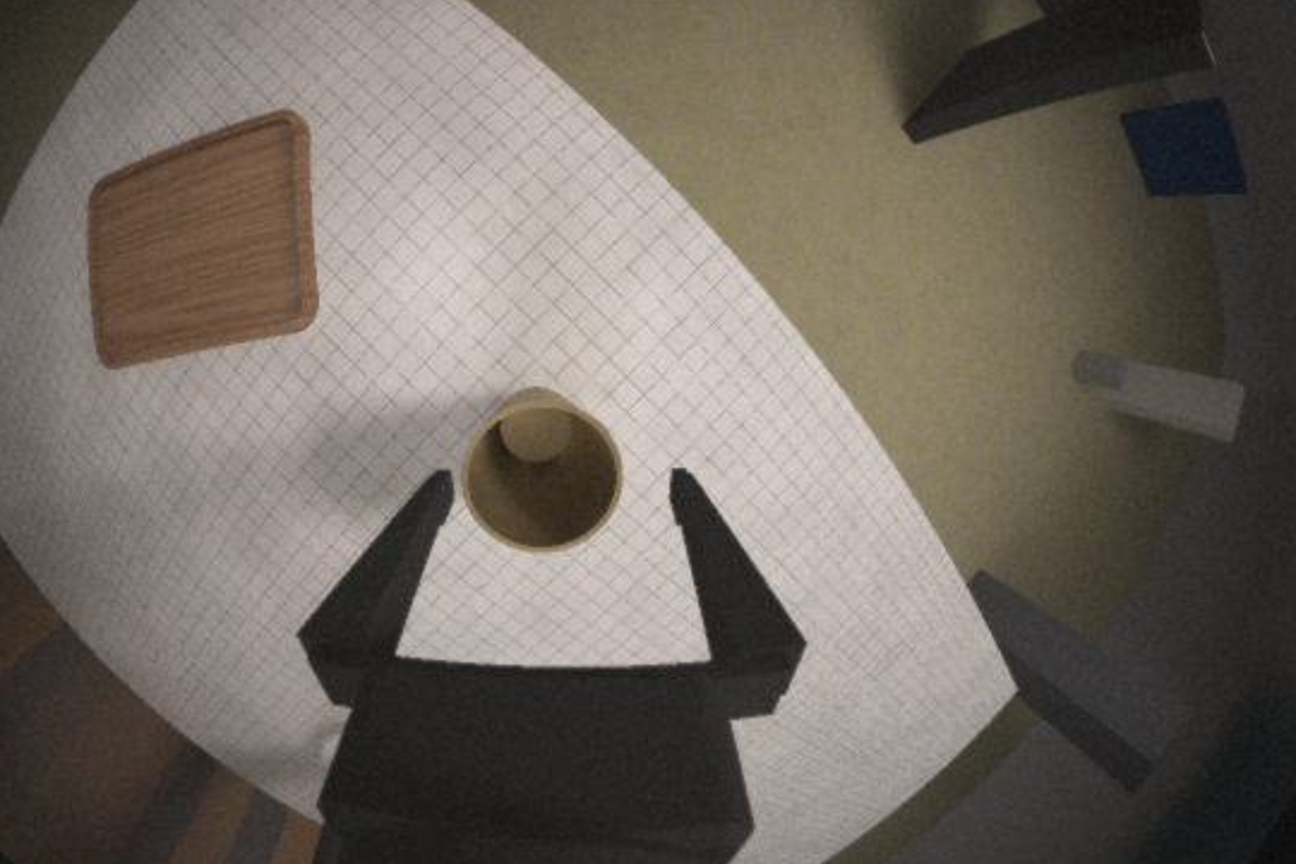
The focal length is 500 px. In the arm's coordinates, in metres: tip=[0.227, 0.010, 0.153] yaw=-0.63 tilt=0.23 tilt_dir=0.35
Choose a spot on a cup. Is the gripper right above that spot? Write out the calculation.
Cup: at (541, 474)
Spot straight below the gripper: (543, 405)
Gap right in the image ≈ -0.003 m
Gap up in the image ≈ -0.038 m
Image right, in the arm's axes = (cos(yaw), sin(yaw)) = (cos(-0.63), sin(-0.63)) = (0.808, -0.589)
Image up, in the arm's axes = (-sin(yaw), cos(yaw)) = (0.589, 0.808)
Move = gap right × image right + gap up × image up = -0.003 × (0.808, -0.589) + (-0.038) × (0.589, 0.808) = (-0.025, -0.029) m
New position = tip + move = (0.227, 0.010) + (-0.025, -0.029) = (0.202, -0.019) m
Distance to move = √((-0.025)² + (-0.029)²) = 0.038 m
Lined up (within 0.02 m)? 0.038 ≥ 0.02, so no
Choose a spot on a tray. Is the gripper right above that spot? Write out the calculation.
Tray: at (205, 243)
Spot straight below the gripper: (543, 405)
Gap right in the image ≈ -0.227 m
Gap up in the image ≈ 0.115 m
Image right, in the arm's axes = (cos(yaw), sin(yaw)) = (cos(-0.63), sin(-0.63)) = (0.808, -0.589)
Image up, in the arm's axes = (-sin(yaw), cos(yaw)) = (0.589, 0.808)
Move = gap right × image right + gap up × image up = -0.227 × (0.808, -0.589) + 0.115 × (0.589, 0.808) = (-0.116, 0.227) m
New position = tip + move = (0.227, 0.010) + (-0.116, 0.227) = (0.111, 0.237) m
Distance to move = √((-0.116)² + 0.227²) = 0.255 m
Lined up (within 0.02 m)? 0.255 ≥ 0.02, so no
